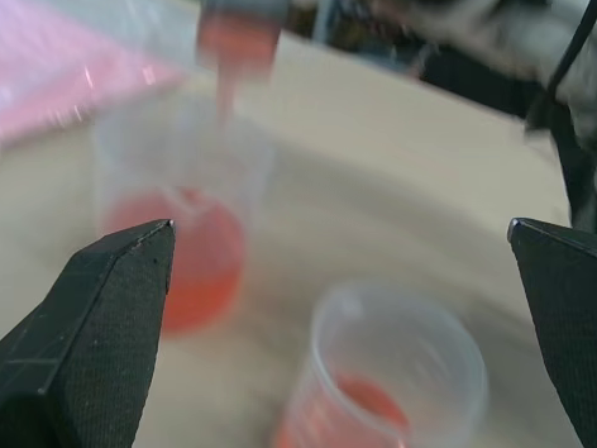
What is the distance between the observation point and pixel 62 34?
1.558 feet

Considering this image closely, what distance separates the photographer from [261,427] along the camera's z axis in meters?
0.239

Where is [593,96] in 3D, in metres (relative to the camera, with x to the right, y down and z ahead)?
(0.162, -0.070, 0.270)

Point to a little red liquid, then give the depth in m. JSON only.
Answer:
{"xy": [238, 36], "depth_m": 0.210}

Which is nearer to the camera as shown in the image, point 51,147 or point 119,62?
point 51,147

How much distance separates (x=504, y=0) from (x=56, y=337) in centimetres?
25.0

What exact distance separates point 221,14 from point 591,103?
0.678 feet

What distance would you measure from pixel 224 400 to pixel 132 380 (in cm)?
18.0

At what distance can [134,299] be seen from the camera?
7.9 cm

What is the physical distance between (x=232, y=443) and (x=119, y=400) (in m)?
0.175

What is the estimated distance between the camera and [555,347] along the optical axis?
0.082 meters

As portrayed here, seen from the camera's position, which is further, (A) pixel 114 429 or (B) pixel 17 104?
(B) pixel 17 104

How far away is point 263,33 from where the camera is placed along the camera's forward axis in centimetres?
21.2

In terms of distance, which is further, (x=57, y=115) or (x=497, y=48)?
(x=57, y=115)

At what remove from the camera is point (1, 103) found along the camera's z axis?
37.0 cm

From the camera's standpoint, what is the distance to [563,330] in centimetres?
8.0

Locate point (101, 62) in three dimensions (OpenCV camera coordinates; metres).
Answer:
(-0.183, -0.150, 0.458)

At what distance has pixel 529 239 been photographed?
92mm
